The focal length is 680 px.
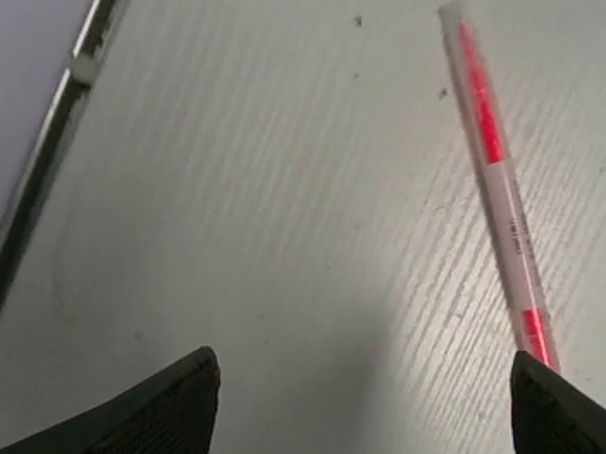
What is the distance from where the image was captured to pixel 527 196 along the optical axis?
0.712 feet

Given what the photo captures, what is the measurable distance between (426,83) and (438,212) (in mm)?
42

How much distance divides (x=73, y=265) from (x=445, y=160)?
12.1 centimetres

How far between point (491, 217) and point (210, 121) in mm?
94

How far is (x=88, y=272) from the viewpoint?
0.217 metres

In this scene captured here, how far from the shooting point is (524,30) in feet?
0.722

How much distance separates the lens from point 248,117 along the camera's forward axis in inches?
8.62

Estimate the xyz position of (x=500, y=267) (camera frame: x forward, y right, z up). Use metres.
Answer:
(0.215, 0.064, -0.013)

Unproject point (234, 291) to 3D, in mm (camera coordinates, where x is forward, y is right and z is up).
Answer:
(216, -21, -21)

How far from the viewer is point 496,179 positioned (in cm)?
21.1

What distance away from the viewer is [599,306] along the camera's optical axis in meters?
0.215

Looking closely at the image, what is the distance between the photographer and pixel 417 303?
0.215m

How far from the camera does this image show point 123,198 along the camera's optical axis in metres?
0.218

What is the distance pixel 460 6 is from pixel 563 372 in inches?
4.92

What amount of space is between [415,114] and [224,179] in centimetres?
6.4

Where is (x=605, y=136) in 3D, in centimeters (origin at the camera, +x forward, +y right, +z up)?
(21.8, 10.1, 3.1)

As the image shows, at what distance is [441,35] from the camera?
22.0 cm

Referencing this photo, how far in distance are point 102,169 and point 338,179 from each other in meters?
0.072
